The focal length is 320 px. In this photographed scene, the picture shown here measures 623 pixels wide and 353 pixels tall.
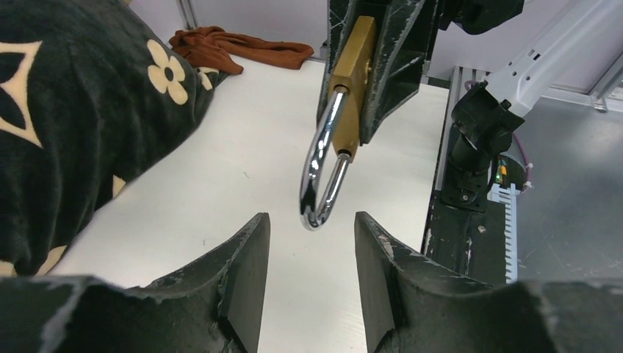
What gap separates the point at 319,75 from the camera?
0.724 m

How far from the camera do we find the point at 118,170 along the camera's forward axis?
50.4 cm

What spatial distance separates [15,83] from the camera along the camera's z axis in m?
0.383

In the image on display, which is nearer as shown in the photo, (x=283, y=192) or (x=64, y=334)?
(x=64, y=334)

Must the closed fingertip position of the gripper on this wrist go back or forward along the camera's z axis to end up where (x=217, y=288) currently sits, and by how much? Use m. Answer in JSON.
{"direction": "back", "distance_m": 0.079}

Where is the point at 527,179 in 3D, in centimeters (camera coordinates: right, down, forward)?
(35.9, 0.2, 53.7)

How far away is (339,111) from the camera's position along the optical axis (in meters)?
0.143

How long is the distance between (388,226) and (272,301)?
8.01 inches

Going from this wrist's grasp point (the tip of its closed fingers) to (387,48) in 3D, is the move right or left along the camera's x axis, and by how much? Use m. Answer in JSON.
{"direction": "right", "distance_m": 0.039}

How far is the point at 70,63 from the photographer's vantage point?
0.425 meters

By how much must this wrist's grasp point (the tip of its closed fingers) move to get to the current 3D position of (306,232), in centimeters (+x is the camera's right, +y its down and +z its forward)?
(-1.3, 6.4, 33.5)

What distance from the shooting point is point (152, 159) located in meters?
0.555

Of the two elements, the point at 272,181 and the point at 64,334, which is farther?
the point at 272,181

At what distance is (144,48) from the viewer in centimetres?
51.9

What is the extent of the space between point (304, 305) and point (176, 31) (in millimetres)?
719

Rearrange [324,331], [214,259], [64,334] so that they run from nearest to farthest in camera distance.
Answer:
[64,334] < [214,259] < [324,331]

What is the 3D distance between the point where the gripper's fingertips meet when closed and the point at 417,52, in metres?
0.128

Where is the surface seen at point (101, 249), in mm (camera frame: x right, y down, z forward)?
(-320, 107, 467)

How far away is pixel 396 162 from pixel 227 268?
1.694ft

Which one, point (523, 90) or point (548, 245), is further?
point (548, 245)

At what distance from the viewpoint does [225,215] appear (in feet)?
1.650

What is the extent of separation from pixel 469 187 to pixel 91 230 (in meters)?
0.604

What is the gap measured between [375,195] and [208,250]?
27.5cm

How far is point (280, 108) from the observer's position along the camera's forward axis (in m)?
0.656

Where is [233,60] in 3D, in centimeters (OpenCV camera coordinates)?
(-19.9, -28.3, 76.4)

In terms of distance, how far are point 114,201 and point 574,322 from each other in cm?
60.4

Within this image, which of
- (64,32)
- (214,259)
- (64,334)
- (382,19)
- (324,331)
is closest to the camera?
(64,334)
